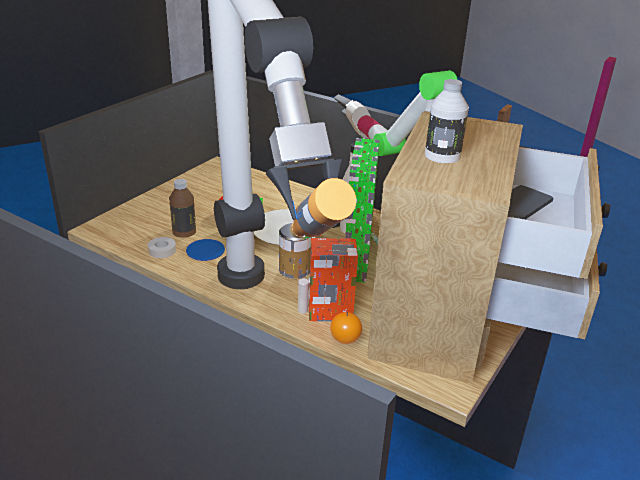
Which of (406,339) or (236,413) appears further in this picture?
(406,339)

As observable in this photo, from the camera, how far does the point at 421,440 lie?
214.1cm

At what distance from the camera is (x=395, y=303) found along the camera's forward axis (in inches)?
47.00

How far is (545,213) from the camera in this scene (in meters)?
1.261

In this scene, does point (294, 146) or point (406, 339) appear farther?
point (406, 339)

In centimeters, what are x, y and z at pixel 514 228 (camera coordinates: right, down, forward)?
(31.7, -1.9, 107.7)

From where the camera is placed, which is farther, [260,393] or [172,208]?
[172,208]

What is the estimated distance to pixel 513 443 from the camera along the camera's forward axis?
2.010m

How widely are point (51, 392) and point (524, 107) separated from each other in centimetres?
435.9

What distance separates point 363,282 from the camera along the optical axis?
1.495m

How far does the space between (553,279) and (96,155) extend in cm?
110.7

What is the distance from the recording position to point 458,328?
1.178 metres

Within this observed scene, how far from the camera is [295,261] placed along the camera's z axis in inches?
57.79

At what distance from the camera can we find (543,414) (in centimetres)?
225.7

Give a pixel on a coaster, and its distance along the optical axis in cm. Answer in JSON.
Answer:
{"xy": [205, 249], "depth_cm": 158.4}

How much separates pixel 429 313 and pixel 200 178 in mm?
961

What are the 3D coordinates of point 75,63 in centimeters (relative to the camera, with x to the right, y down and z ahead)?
(-144.9, -104.6, 391.9)

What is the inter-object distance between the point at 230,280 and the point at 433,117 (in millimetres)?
581
